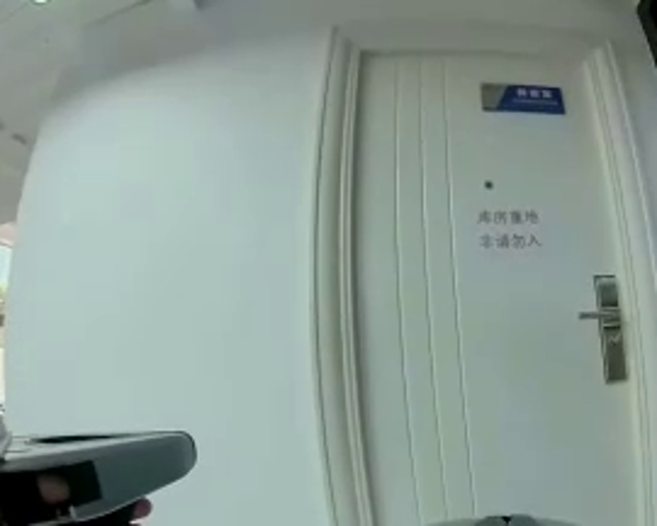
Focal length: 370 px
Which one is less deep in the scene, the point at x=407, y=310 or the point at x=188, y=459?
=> the point at x=188, y=459
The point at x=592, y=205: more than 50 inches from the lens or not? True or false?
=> false
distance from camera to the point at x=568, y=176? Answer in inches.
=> 39.1 inches
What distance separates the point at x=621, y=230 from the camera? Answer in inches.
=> 34.1 inches
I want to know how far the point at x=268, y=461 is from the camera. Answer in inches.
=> 38.9 inches
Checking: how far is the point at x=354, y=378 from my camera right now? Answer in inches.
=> 39.5 inches
